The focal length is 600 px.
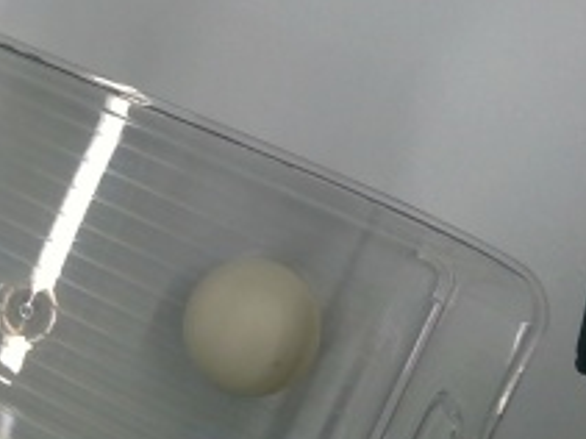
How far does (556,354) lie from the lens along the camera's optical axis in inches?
8.23

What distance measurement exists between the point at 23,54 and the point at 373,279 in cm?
15.0

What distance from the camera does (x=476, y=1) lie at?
0.674 ft

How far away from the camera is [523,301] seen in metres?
0.21

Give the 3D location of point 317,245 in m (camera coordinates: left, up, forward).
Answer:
(-0.008, -0.009, 0.209)

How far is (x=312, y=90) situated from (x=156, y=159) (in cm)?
5.9

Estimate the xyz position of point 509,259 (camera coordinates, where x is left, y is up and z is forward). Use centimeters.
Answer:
(-7.1, -1.3, 20.8)

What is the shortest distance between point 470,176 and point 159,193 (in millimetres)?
106

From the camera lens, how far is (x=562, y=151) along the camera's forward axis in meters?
0.21

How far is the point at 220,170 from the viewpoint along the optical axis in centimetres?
21.0

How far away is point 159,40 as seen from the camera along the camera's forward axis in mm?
211

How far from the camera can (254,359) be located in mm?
202

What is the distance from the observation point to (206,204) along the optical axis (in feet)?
0.69

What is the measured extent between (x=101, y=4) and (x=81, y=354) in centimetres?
12.8

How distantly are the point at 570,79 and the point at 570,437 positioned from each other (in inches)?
4.65

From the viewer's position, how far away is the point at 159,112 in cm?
21.1

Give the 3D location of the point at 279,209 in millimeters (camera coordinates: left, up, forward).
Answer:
(5, 3, 209)

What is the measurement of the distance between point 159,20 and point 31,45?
49 millimetres
